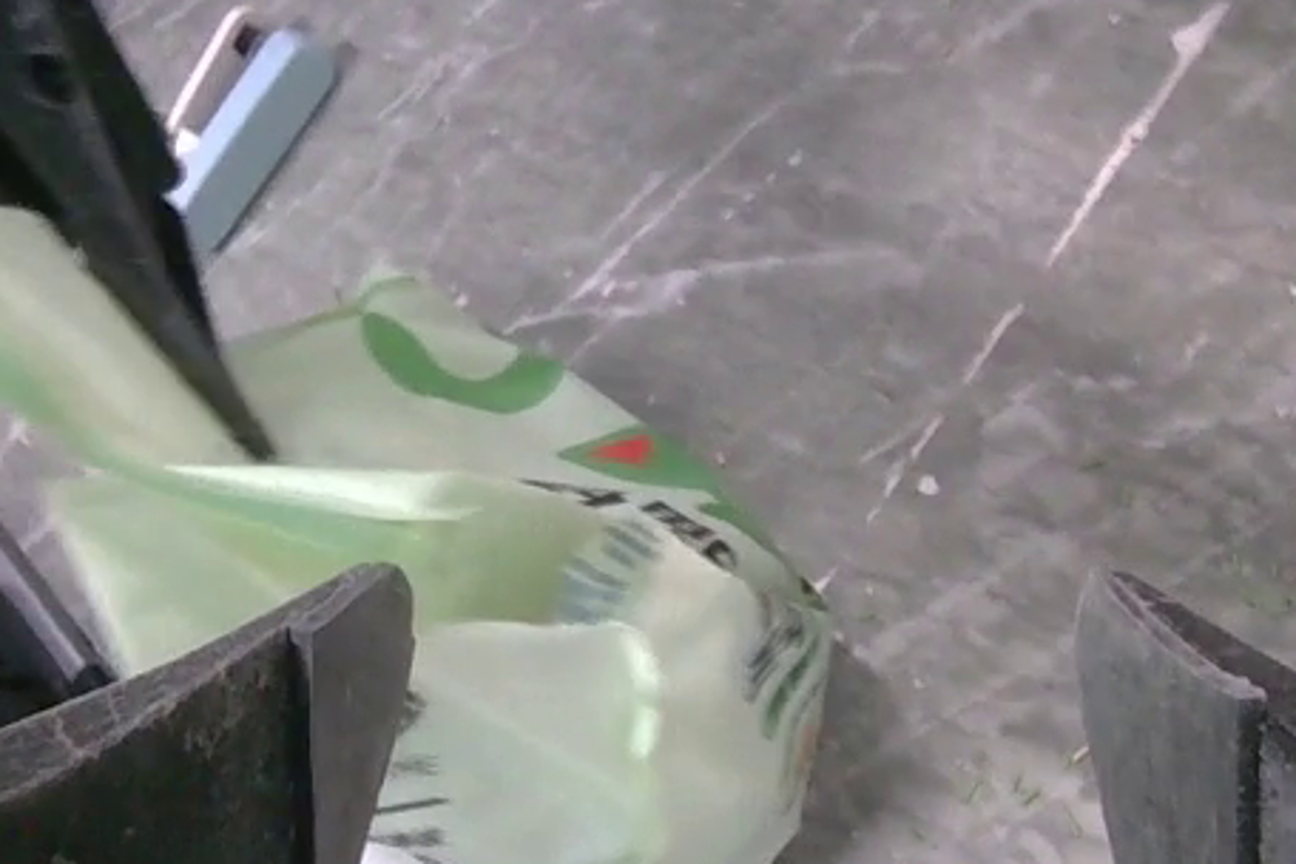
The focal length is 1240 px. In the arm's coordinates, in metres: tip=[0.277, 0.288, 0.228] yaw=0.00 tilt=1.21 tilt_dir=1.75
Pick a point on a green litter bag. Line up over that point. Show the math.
Green litter bag: at (586, 819)
Spot straight below the gripper: (1108, 728)
Error right in the image ≈ -0.067 m
Error up in the image ≈ -0.025 m
Image right, in the arm's axes = (cos(yaw), sin(yaw)) = (cos(0.00), sin(0.00)) = (1.000, 0.000)
Image up, in the arm's axes = (-sin(yaw), cos(yaw)) = (0.000, 1.000)
Move = error right × image right + error up × image up = -0.067 × (1.000, 0.000) + (-0.025) × (0.000, 1.000) = (-0.067, -0.025) m
Target = tip + move = (0.277, 0.288) + (-0.067, -0.025) = (0.210, 0.263) m
Length of the move = √((-0.067)² + (-0.025)²) = 0.072 m
Lined up to begin with (within 0.02 m)? 0.072 ≥ 0.02, so no
